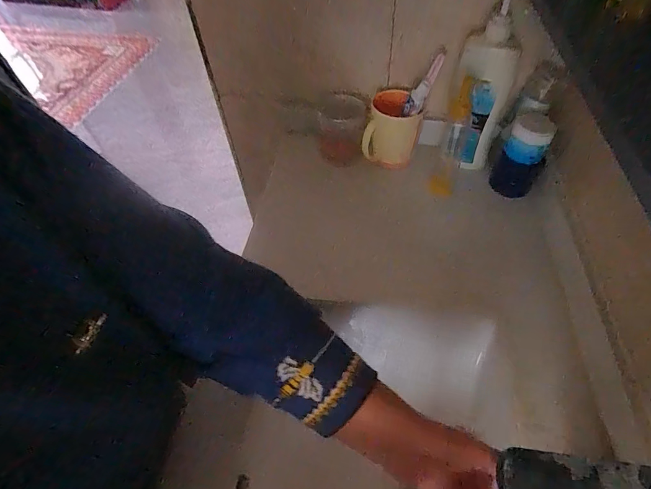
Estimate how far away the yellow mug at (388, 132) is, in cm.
59.8
